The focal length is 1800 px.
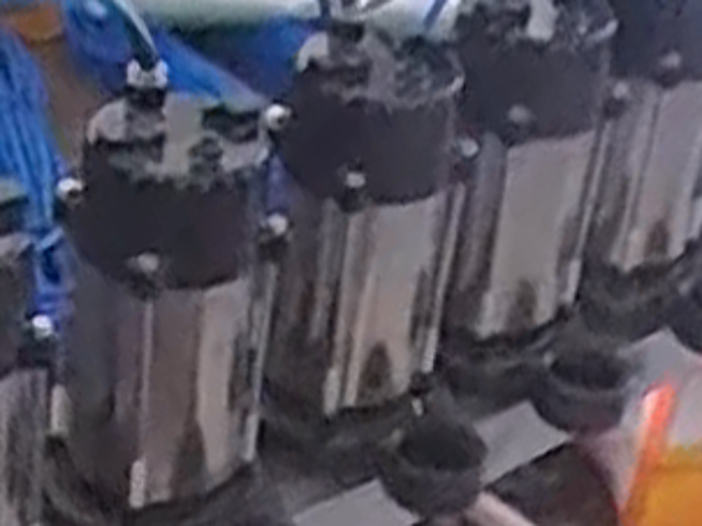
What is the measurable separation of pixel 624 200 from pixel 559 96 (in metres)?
0.117

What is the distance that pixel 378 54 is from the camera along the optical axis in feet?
3.037

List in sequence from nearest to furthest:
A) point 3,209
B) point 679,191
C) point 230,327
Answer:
point 3,209 → point 230,327 → point 679,191

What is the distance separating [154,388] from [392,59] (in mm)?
207

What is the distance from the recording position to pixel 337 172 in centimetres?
92.5

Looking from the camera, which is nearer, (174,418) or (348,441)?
(174,418)

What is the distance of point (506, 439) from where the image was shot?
1.041 metres

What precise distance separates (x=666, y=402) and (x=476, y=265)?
99.7 cm

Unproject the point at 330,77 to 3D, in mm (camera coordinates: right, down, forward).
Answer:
(-11, -92, 911)

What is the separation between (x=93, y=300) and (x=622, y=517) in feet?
4.350

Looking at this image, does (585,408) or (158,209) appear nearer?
(158,209)

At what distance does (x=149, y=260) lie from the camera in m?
0.825

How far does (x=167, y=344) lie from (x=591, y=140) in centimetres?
29.2

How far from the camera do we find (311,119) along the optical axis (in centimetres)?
90.9

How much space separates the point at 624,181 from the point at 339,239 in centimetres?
22.2

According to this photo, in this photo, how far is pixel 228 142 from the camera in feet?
2.737

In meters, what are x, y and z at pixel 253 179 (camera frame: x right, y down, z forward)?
(-0.045, -0.038, 0.828)

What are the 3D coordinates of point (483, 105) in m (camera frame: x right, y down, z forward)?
(0.068, -0.082, 0.961)

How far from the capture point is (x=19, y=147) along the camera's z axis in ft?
3.765

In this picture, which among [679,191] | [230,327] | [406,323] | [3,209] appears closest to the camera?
[3,209]

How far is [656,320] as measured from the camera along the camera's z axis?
114.1 cm

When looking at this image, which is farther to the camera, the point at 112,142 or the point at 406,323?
the point at 406,323

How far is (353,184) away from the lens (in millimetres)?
922
